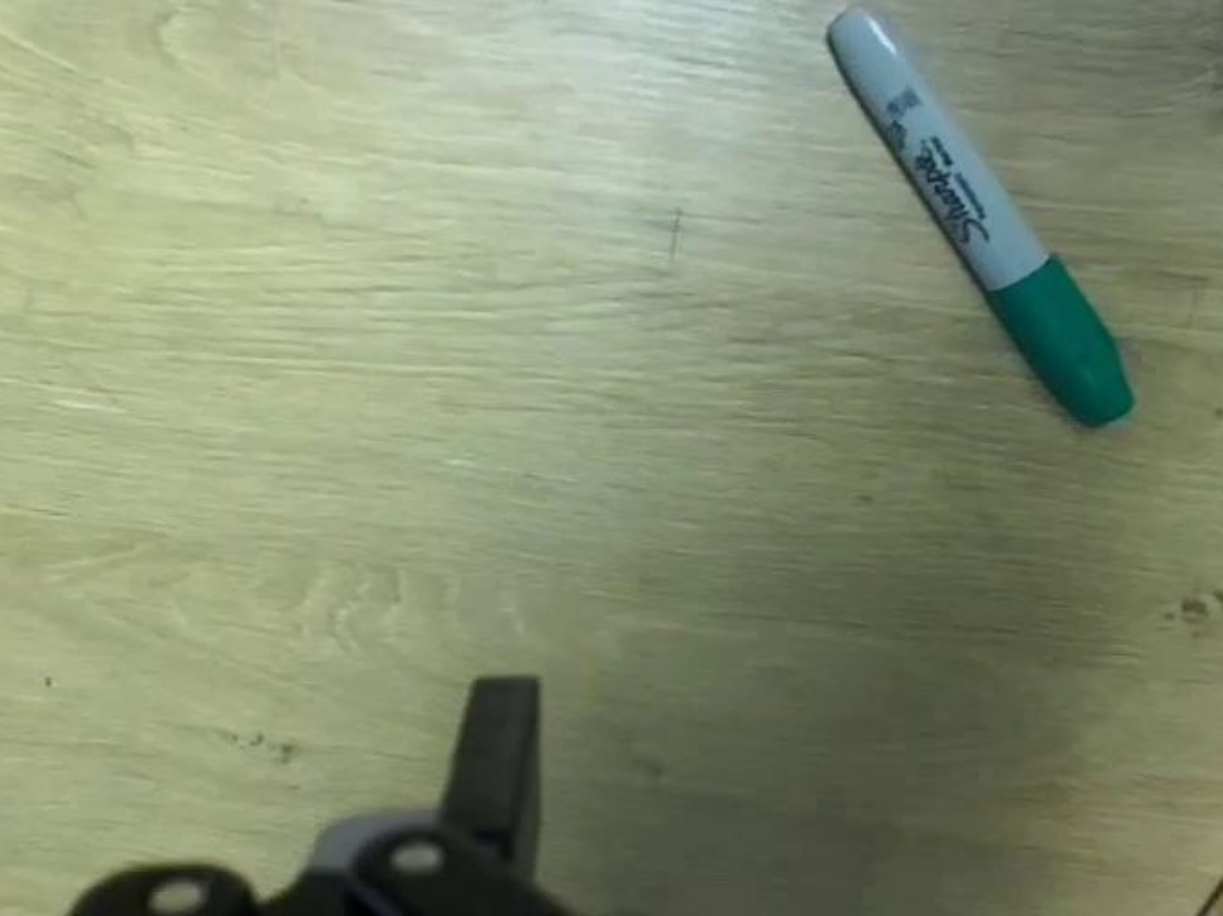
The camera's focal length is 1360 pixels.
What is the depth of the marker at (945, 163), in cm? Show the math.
Physical size ~ 13.8 cm
Endpoints: (845, 13), (1115, 419)
Size in the image = sqrt((1115 - 845)**2 + (419 - 13)**2) = 488 px
Distance from the camera = focal length * physical size / size in the image = 1360 * 13.8 / 488 = 38.5 cm
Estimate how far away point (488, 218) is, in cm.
39.5
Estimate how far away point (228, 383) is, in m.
0.41
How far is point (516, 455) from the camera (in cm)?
41.8
